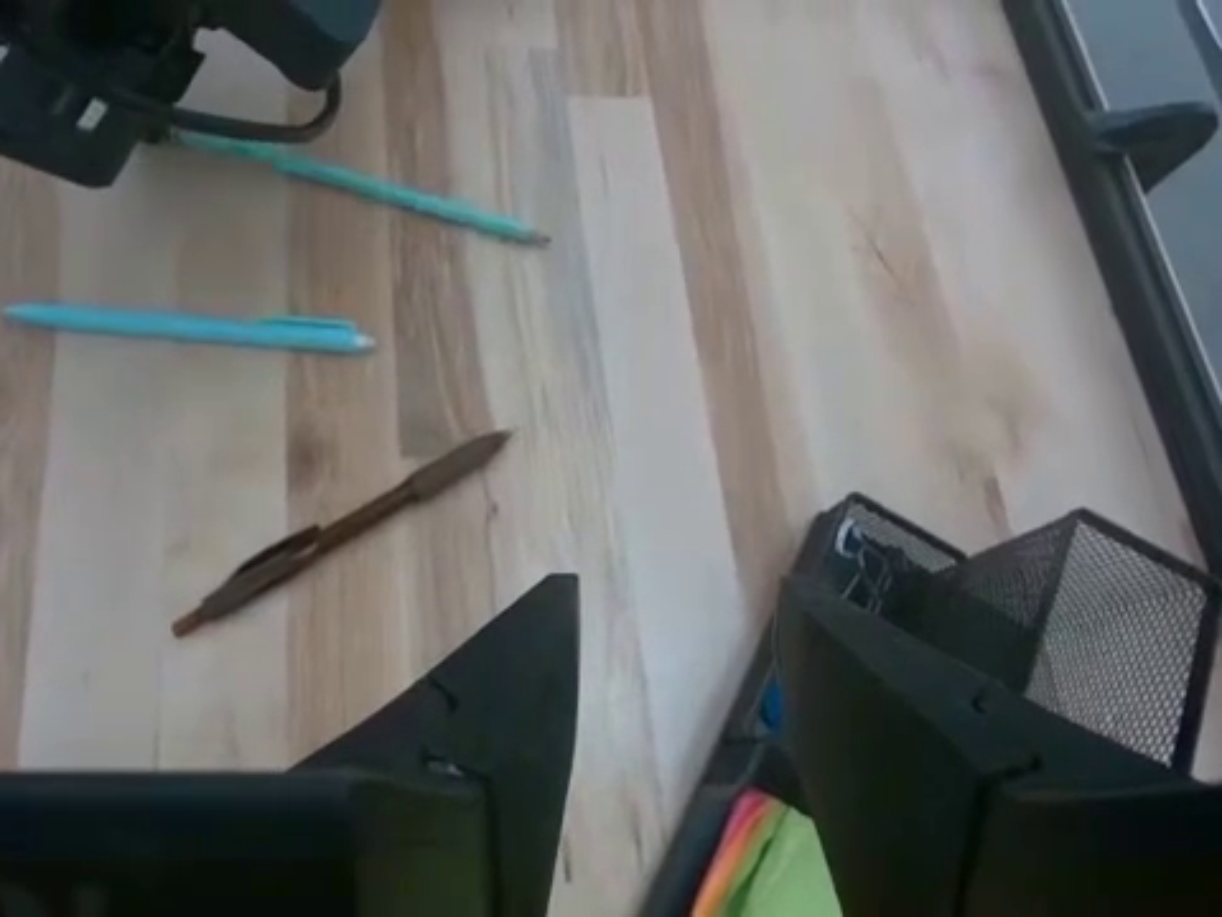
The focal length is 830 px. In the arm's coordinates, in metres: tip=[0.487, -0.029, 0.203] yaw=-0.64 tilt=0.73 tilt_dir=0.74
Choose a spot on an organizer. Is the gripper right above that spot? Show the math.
Organizer: pixel (1083, 625)
Spot straight below the gripper: (531, 712)
Gap right in the image ≈ 0.163 m
Gap up in the image ≈ 0.022 m
Image right, in the arm's axes = (cos(yaw), sin(yaw)) = (cos(-0.64), sin(-0.64)) = (0.802, -0.597)
Image up, in the arm's axes = (-sin(yaw), cos(yaw)) = (0.597, 0.802)
Move = gap right × image right + gap up × image up = 0.163 × (0.802, -0.597) + 0.022 × (0.597, 0.802) = (0.144, -0.080) m
Goal = tip + move = (0.487, -0.029) + (0.144, -0.080) = (0.631, -0.109) m
Length of the move = √(0.144² + (-0.080)²) = 0.165 m
Lined up (within 0.02 m)? 0.165 ≥ 0.02, so no
